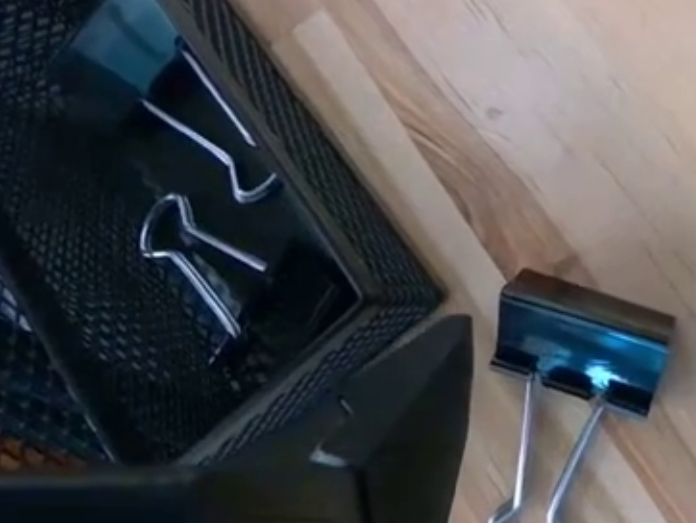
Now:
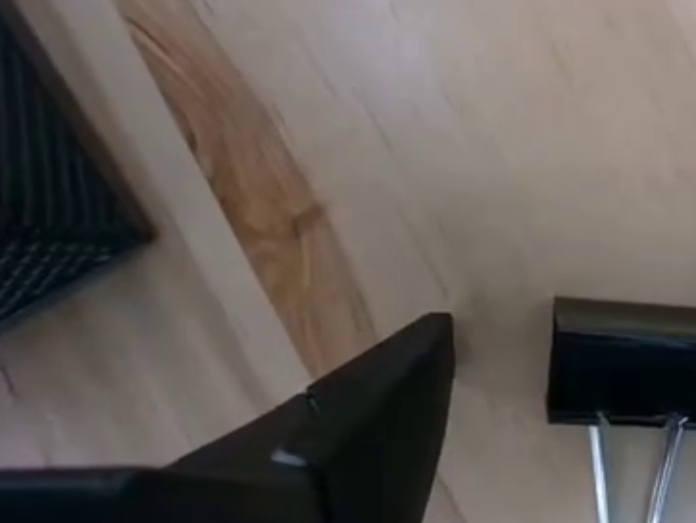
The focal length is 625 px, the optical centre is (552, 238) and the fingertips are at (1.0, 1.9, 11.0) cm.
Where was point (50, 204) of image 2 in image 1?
[397, 276]
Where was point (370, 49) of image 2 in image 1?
[600, 116]
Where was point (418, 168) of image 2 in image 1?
[655, 210]
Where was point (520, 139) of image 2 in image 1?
out of view
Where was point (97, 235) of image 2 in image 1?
[419, 296]
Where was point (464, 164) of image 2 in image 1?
[695, 200]
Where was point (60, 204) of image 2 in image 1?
[400, 275]
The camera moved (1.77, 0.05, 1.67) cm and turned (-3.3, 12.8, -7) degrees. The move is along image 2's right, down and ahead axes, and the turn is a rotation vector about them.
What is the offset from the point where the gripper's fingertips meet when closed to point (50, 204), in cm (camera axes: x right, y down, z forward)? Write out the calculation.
Same point in image 1: (397, 276)
Lens distortion: small
Corrected for the turn = (397, 276) rotated by (3.3, -12.8, 7) degrees = (236, 212)
Parallax in x = 236 - 50 = 186 px
Pixels from centre = 236 - 552 = -316 px
Depth = (focal length · move right - pixels from centre · move ahead) / parallax = (625 · 1.77 - (-316) · 1.67) / 186 = (1106.25 - (-527.72)) / 186 = 1633.97 / 186 = 8.8 cm
Right of the camera = (x - centre x) · depth / focal length = (50 - 552) · 8.8 / 625 = -7.1 cm
Down from the camera = (y - centre y) · depth / focal length = (204 - 238) · 8.8 / 625 = -0.5 cm
From the fingertips = (right, down, depth) - fingertips = (-7.1, -0.5, 8.8) - (1.0, 1.9, 11.0) = (-8.1, -2.4, -2.2) cm
Is that point where the fingertips would close? no
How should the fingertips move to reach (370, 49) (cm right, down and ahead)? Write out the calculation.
Same point in image 1: (600, 116)
Lens distortion: small
Corrected for the turn = (600, 116) rotated by (3.3, -12.8, 7) degrees = (477, 76)
Parallax in x = 477 - 370 = 107 px
Pixels from centre = 477 - 552 = -75 px
Depth = (focal length · move right - pixels from centre · move ahead) / parallax = (625 · 1.77 - (-75) · 1.67) / 107 = (1106.25 - (-125.25)) / 107 = 1231.5 / 107 = 11.5 cm
Right of the camera = (x - centre x) · depth / focal length = (370 - 552) · 11.5 / 625 = -3.3 cm
Down from the camera = (y - centre y) · depth / focal length = (49 - 238) · 11.5 / 625 = -3.5 cm
From the fingertips = (right, down, depth) - fingertips = (-3.3, -3.5, 11.5) - (1.0, 1.9, 11.0) = (-4.3, -5.4, 0.5) cm
Is that point where the fingertips would close? no
